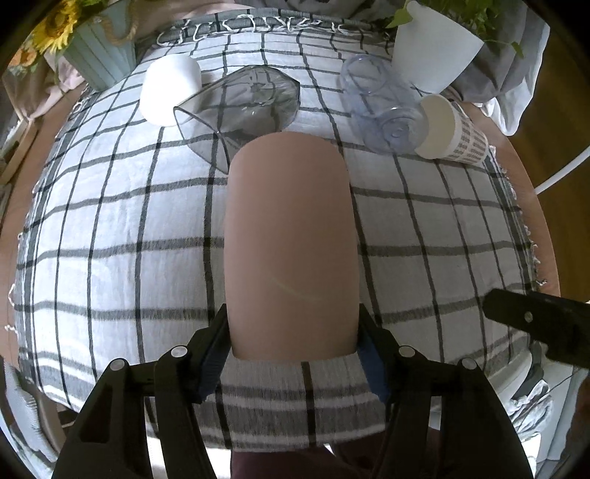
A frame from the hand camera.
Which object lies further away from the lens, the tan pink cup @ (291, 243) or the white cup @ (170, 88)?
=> The white cup.
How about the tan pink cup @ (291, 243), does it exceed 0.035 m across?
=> Yes.
